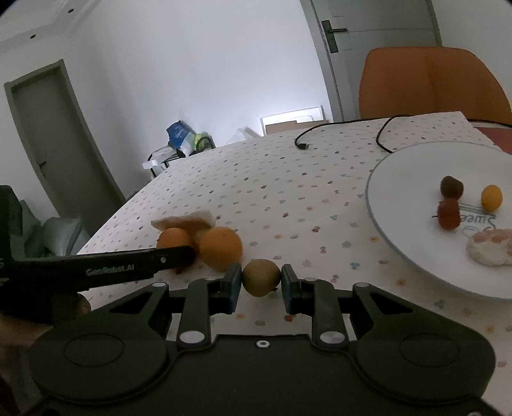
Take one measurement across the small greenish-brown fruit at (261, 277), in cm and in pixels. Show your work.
Actual size ≈ 2.2 cm
Edges: (261, 259), (261, 297)
Apparent size = 297 − 259 = 38 px
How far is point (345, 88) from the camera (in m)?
1.36
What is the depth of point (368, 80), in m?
0.50
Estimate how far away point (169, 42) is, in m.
1.45
